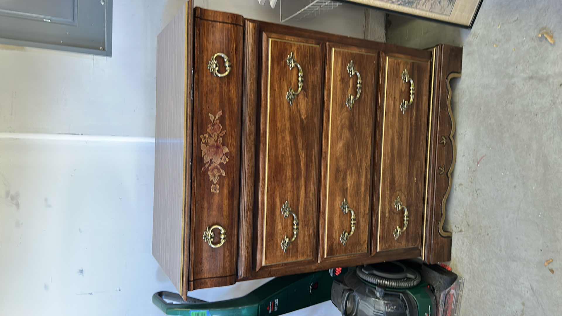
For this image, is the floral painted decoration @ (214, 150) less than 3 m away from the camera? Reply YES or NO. YES.
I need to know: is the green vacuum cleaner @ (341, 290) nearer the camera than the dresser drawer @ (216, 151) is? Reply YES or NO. NO.
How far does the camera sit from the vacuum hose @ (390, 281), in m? 1.509 m.
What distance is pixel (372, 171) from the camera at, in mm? 1471 mm.
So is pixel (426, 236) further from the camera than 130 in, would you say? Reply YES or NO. NO.
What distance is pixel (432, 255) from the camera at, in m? 1.564 m.
